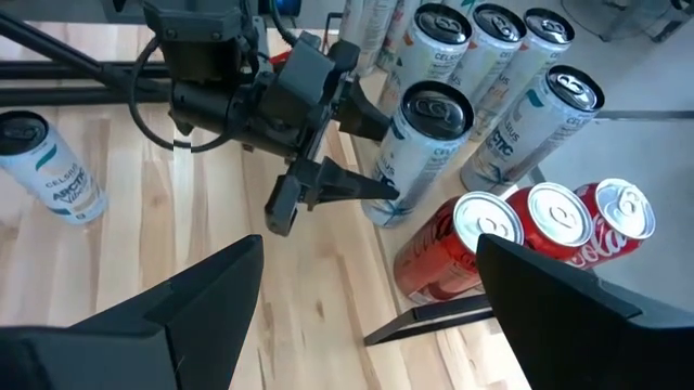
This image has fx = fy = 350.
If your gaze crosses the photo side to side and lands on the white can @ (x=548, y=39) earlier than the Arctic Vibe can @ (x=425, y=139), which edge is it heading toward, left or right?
Left
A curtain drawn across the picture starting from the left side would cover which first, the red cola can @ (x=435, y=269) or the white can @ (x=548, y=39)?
The red cola can
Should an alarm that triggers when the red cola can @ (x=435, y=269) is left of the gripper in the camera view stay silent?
Yes
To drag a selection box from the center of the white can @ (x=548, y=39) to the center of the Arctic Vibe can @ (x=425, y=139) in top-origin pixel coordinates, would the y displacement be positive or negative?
Positive
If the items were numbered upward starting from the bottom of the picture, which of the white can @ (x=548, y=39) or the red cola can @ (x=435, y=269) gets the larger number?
The white can
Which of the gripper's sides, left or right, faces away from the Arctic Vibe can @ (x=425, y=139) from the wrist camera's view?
Left
